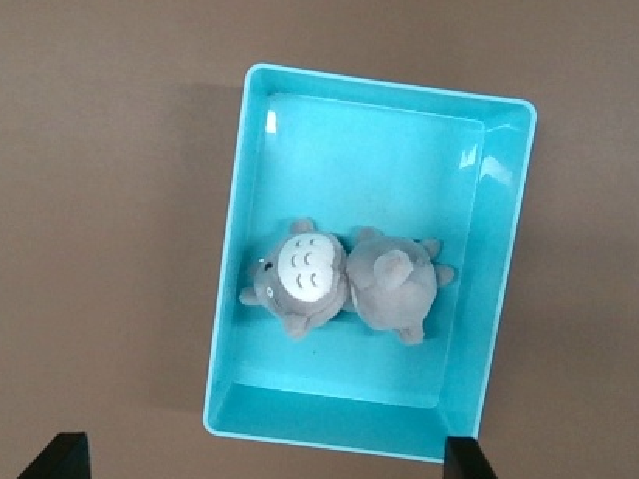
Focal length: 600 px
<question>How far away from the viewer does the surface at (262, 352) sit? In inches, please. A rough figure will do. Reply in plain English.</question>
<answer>The estimated depth of the surface at (262, 352) from the camera is 25 inches.</answer>
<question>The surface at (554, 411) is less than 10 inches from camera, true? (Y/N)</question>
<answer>N.</answer>
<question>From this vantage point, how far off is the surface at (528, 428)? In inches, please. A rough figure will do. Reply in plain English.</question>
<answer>The camera's distance to the surface at (528, 428) comes out to 25 inches.</answer>
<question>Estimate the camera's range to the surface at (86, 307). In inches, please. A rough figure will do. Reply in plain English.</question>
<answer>The surface at (86, 307) lies at roughly 24 inches from the camera.</answer>
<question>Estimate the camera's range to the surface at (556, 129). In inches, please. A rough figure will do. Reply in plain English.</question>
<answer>The camera sees the surface at (556, 129) at a depth of 24 inches.</answer>
